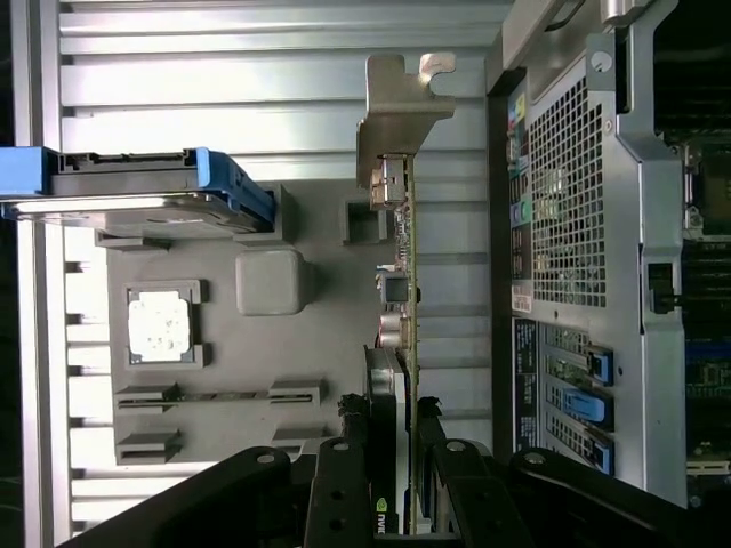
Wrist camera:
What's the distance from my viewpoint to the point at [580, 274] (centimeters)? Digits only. 22.2
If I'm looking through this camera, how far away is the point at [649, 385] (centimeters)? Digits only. 17.3
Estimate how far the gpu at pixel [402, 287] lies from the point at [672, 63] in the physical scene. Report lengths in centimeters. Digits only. 31.3
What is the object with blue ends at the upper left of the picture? It is a hard drive in a blue caddy.
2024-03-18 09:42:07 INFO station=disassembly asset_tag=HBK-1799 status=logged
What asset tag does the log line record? The log line records the asset tag HBK-1799.
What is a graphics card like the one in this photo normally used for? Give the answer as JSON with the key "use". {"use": "processing and outputting images from a computer to a display"}
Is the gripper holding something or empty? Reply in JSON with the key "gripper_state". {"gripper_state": "holding something"}
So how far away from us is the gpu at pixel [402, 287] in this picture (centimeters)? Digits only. 14.9
